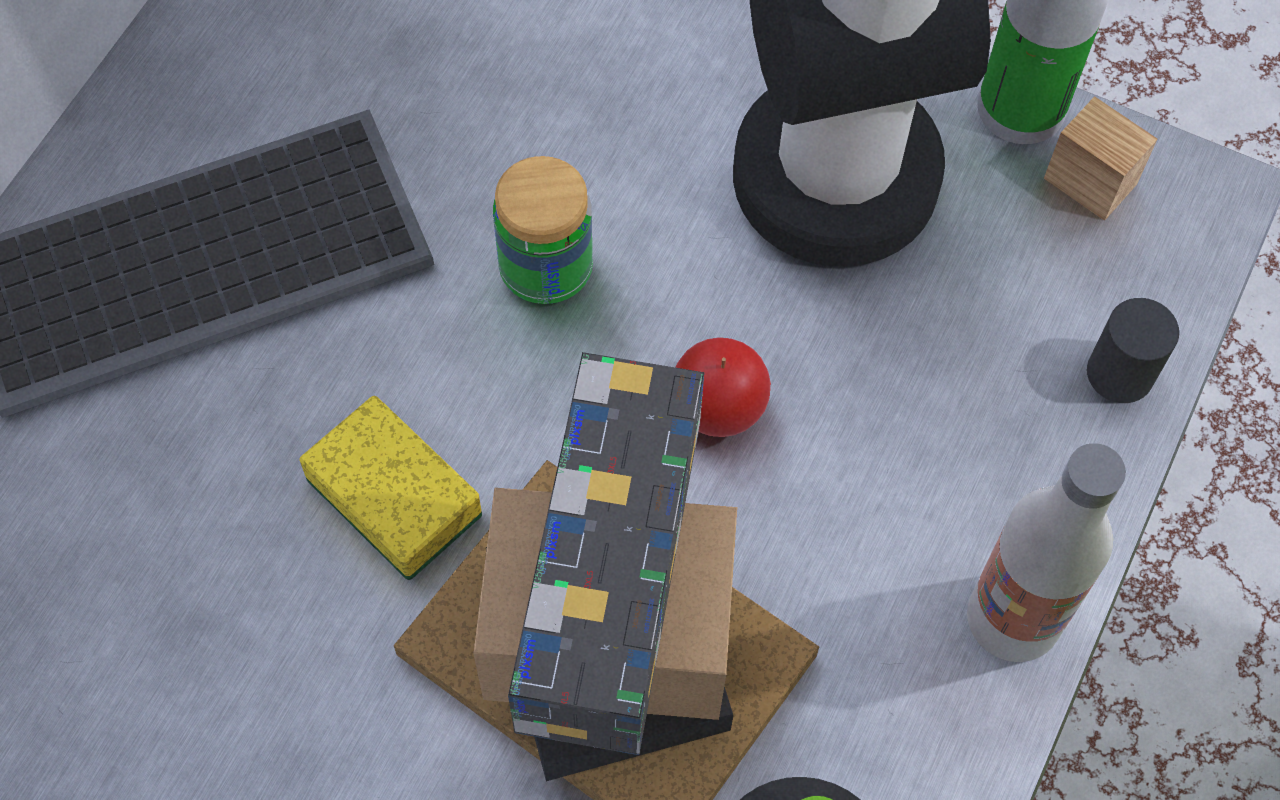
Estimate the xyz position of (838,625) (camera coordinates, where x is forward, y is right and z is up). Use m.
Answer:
(1.211, 0.124, -0.141)

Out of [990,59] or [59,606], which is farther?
[990,59]

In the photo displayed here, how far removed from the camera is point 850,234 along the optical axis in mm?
1293

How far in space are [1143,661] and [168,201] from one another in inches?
44.74

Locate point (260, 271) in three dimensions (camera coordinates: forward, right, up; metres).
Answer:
(1.297, -0.255, 0.086)

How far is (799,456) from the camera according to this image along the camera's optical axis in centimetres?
126.1

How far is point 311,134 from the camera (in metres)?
1.35

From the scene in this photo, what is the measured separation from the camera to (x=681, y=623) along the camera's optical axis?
3.481 ft

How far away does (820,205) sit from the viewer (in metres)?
1.30

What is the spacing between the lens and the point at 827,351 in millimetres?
1294

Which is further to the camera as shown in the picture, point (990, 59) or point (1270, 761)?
point (1270, 761)

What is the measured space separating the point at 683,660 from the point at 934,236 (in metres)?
0.42

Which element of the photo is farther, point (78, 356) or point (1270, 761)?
point (1270, 761)

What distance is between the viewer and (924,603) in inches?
47.95

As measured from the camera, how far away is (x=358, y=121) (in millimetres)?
1349

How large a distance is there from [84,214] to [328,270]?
17.4 centimetres

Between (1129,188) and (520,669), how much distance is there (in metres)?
0.61
